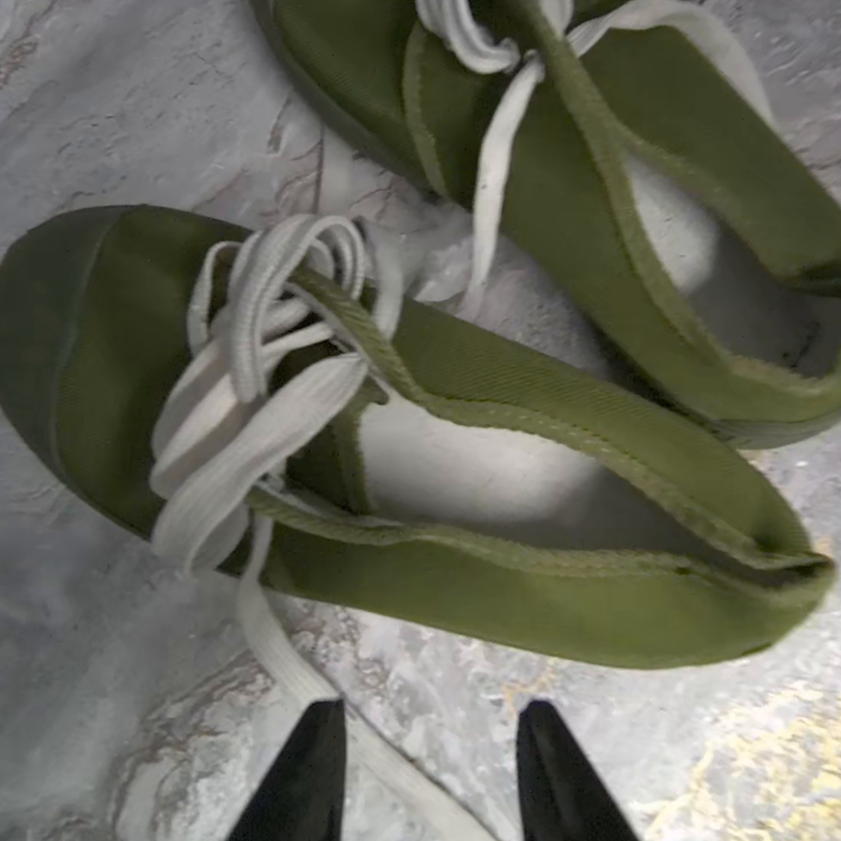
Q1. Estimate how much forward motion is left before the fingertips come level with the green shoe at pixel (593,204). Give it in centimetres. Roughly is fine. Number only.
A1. 10

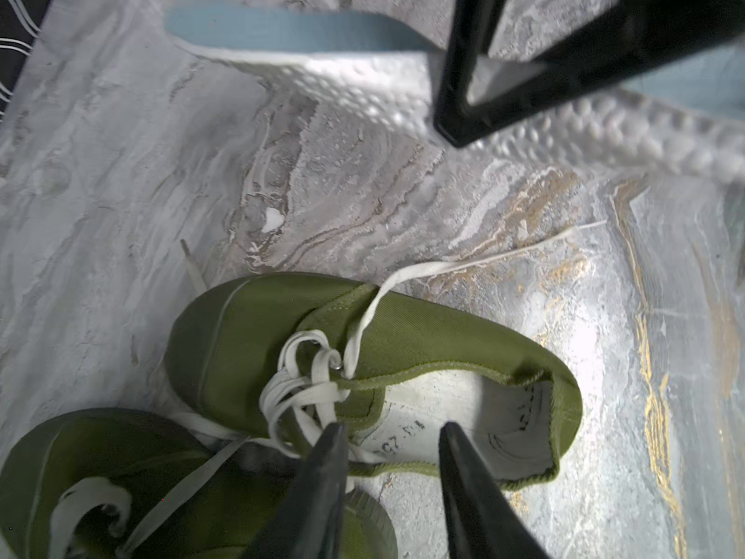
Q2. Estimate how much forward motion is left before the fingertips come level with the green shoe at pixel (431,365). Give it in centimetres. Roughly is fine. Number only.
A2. 7

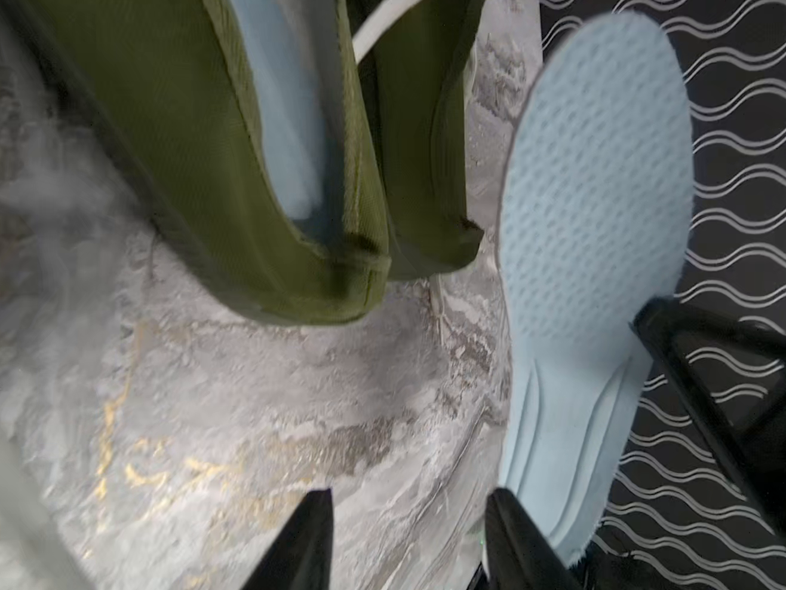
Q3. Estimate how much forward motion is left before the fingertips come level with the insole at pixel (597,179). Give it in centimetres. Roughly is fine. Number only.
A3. 9

